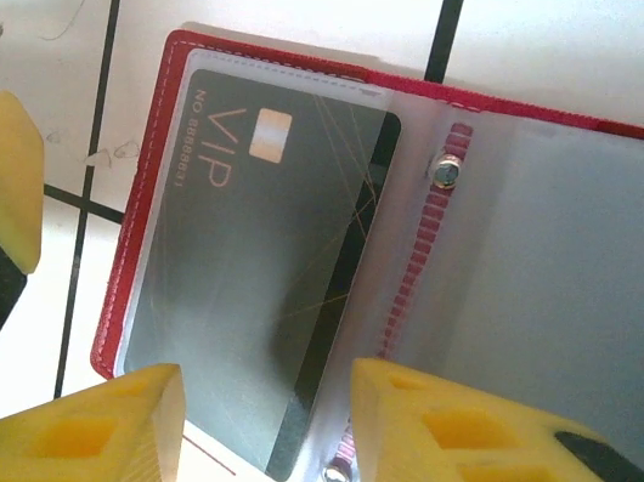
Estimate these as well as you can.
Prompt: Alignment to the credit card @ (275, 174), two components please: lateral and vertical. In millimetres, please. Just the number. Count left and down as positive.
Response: [-2, -33]

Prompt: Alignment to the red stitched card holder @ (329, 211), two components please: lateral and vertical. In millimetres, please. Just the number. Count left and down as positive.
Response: [-13, -28]

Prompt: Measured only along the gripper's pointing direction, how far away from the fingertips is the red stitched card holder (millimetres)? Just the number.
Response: 20

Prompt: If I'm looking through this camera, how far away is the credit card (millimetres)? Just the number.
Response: 104

